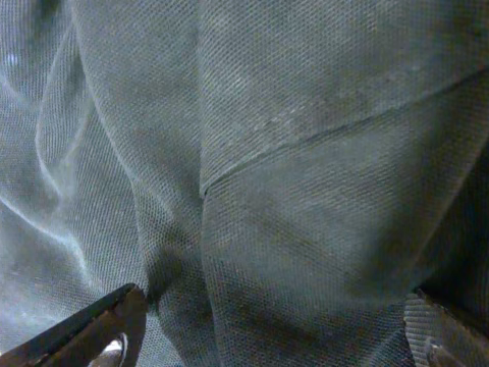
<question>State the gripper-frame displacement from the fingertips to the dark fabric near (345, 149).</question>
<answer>right 16 mm, up 46 mm, forward 2 mm</answer>
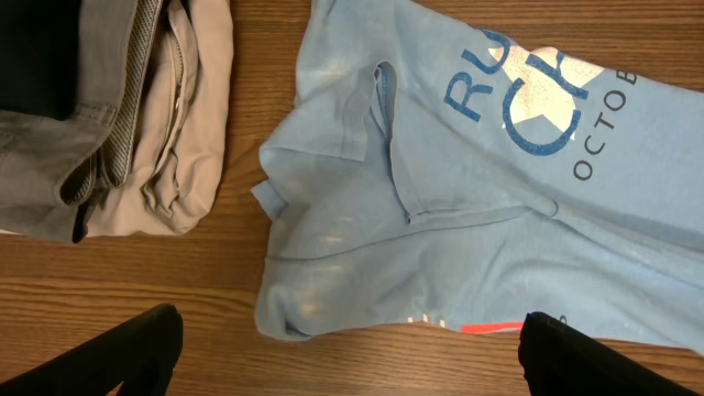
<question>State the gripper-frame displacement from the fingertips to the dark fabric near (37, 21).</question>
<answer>left 150 mm, up 74 mm, forward 118 mm</answer>
